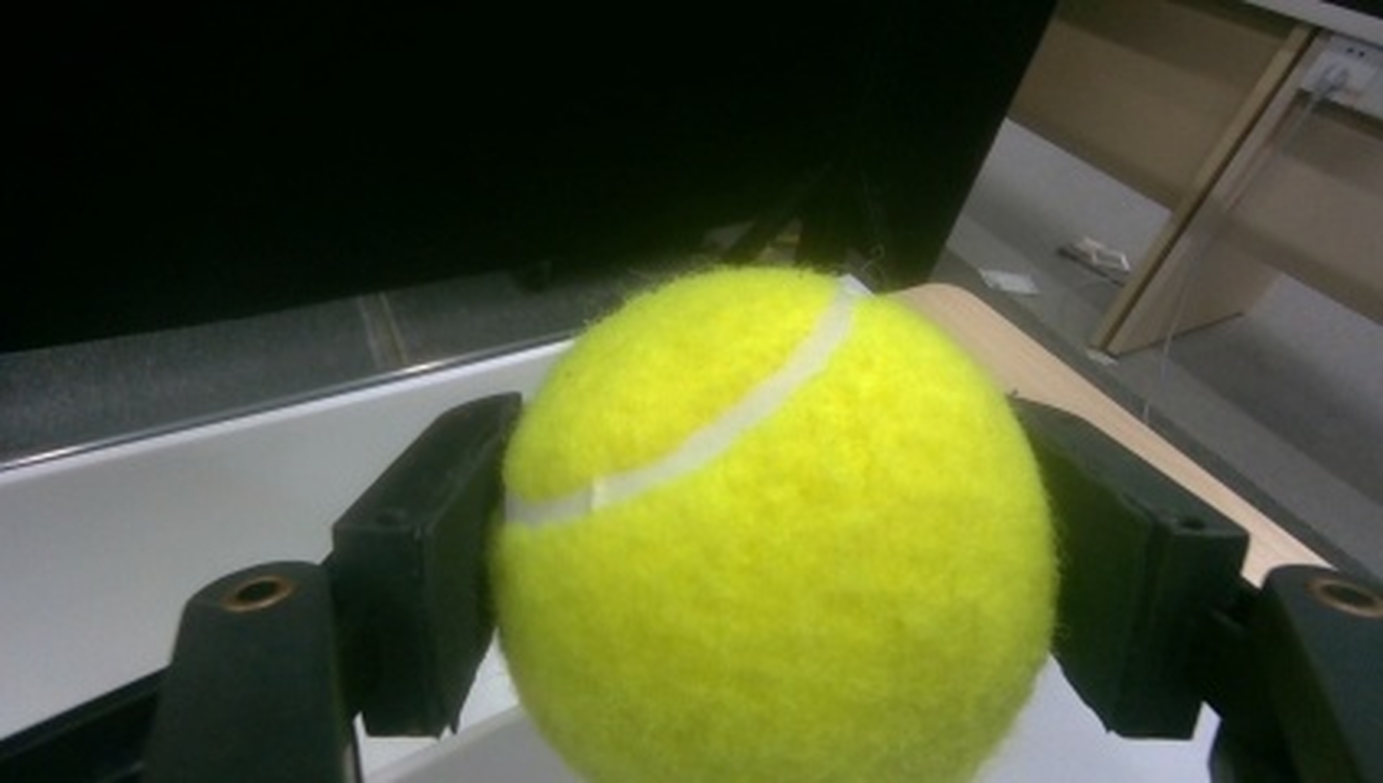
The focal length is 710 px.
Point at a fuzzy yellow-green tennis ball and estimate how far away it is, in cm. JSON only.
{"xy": [774, 562], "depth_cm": 5.9}
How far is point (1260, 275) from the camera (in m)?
1.65
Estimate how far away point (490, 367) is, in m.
0.19
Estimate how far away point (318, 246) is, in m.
1.06
